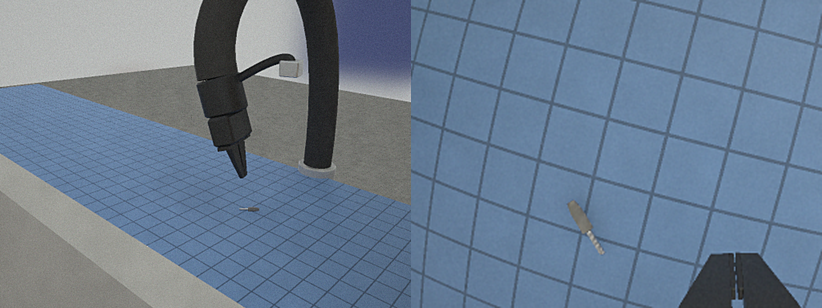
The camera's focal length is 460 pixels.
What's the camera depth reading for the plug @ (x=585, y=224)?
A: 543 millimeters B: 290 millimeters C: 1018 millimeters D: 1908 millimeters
B: 290 millimeters
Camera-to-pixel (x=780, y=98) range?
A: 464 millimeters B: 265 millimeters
B: 265 millimeters
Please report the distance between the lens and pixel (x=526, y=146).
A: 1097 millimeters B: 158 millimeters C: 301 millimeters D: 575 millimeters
C: 301 millimeters
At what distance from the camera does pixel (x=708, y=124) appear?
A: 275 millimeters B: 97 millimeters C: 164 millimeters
A: 275 millimeters
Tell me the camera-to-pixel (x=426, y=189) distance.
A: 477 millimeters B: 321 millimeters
B: 321 millimeters
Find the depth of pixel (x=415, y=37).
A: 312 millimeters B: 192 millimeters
A: 312 millimeters
